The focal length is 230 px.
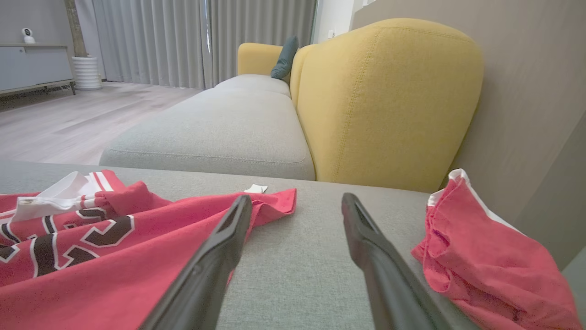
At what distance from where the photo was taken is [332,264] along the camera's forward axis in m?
0.238

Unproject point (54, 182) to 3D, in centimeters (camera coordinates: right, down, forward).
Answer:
(-35.7, -0.1, 32.2)

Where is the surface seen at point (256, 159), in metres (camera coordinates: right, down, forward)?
(-0.094, -0.061, 0.577)

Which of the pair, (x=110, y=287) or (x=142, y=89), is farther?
(x=142, y=89)

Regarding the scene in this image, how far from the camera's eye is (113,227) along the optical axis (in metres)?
0.210

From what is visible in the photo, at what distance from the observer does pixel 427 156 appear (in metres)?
0.517

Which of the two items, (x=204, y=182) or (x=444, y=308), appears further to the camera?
(x=204, y=182)

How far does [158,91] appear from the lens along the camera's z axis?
2.967m

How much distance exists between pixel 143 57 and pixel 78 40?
789 millimetres

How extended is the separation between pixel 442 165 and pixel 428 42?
0.273m

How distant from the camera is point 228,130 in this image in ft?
2.128

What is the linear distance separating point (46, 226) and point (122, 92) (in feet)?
11.013

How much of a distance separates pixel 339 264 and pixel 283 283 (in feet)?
0.216

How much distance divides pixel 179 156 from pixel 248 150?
169 mm

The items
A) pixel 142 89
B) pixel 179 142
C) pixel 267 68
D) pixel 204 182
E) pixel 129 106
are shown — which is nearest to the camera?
pixel 204 182

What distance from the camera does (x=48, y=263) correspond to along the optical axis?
0.187 m

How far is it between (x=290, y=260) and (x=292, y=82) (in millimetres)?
1810

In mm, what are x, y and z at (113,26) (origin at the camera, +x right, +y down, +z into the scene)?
(-2504, -2172, 2996)

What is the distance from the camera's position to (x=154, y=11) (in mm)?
2951

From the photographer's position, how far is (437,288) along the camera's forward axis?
19.4 centimetres

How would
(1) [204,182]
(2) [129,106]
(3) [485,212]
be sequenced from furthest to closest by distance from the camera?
(2) [129,106] > (1) [204,182] > (3) [485,212]

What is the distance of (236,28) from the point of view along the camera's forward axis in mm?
3141
